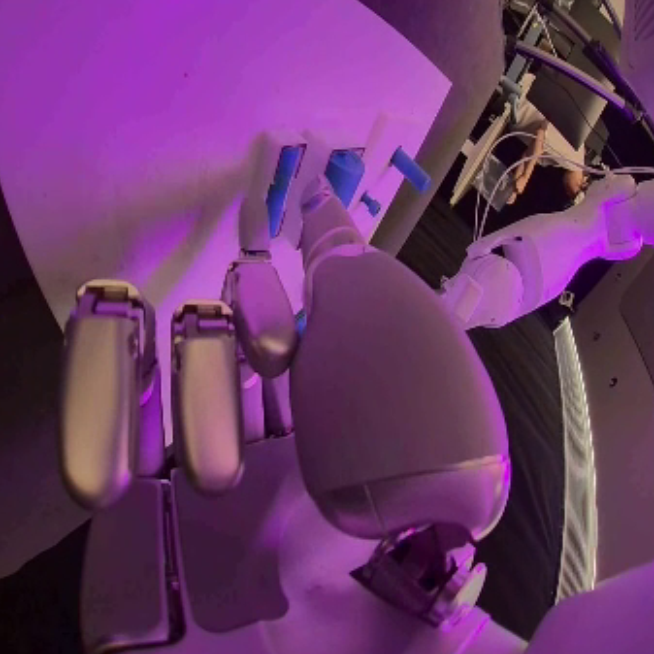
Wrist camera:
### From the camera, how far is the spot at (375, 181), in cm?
24.3

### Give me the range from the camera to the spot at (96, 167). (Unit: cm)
5.9

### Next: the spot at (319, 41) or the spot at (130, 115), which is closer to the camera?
spot at (130, 115)

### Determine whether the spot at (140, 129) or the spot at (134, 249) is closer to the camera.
spot at (140, 129)

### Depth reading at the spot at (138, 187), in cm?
7.8

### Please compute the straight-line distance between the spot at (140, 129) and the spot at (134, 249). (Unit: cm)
4.6

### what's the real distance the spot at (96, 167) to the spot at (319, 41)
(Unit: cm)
10.8

